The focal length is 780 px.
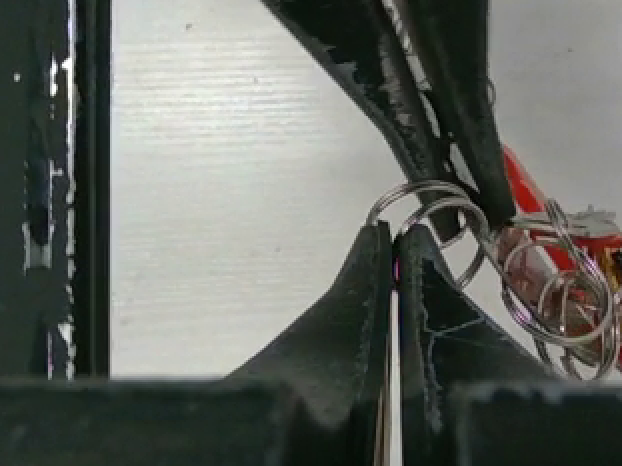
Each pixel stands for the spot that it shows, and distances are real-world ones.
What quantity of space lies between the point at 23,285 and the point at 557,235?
23.8 centimetres

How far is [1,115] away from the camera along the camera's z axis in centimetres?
33.4

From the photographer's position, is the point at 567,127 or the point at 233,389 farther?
the point at 567,127

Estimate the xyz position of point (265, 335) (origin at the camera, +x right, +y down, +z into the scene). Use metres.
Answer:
(-0.017, 0.039, 0.316)

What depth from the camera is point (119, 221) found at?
32.7cm

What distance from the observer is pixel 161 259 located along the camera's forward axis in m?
0.324

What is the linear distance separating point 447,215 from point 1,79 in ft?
0.796

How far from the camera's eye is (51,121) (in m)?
0.331

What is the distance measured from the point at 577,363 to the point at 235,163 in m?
0.198

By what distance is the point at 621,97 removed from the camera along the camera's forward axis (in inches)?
11.76

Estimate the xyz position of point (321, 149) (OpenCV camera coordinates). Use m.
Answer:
(0.004, -0.034, 0.316)

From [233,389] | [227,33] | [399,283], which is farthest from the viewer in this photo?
[227,33]

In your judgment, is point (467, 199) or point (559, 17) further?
point (559, 17)

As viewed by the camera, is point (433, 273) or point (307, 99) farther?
point (307, 99)

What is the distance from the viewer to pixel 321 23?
0.122 meters

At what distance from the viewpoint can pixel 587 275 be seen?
152 millimetres

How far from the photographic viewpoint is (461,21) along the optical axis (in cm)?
12.7

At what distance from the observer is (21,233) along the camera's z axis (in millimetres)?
331

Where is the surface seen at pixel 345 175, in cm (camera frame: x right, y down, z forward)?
(1.4, -2.4, 31.4)

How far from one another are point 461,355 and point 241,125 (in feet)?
0.808

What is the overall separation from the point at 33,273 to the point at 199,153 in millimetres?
81

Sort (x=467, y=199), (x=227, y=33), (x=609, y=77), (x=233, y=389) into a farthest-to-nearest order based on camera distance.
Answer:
(x=227, y=33), (x=609, y=77), (x=467, y=199), (x=233, y=389)
